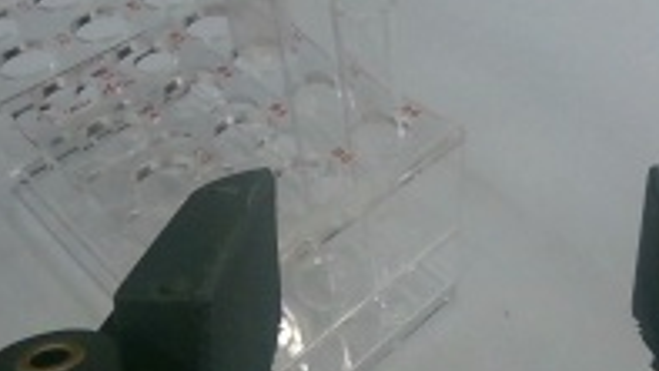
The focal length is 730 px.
How far does the camera sit from the spot at (x=510, y=8)? Tell me briefly. 344 mm or so.
Depth of the spot at (x=456, y=319) from the viewer? Answer in a sentence. It's roughly 228 mm from the lens.
How far off is the spot at (x=178, y=75) from the spot at (x=550, y=305)? Tell me briefly. ~134 mm
Okay, how far behind the spot at (x=550, y=305) does the spot at (x=476, y=95) sit? Answer in a sentence. The spot at (x=476, y=95) sits 76 mm further back.
Along the viewing direction, how far away is the spot at (x=577, y=212)? Tell me briefly. 254 mm, roughly.
What's the depth to the spot at (x=259, y=142)? Tell me briefly. Roughly 189 mm.
What's the as-the-crow-flies distance from the spot at (x=510, y=8) to the spot at (x=577, y=212)? Tell me briefly. Roughly 130 mm.
Let me know the depth of the spot at (x=178, y=75). Tell me briefly. Approximately 213 mm.
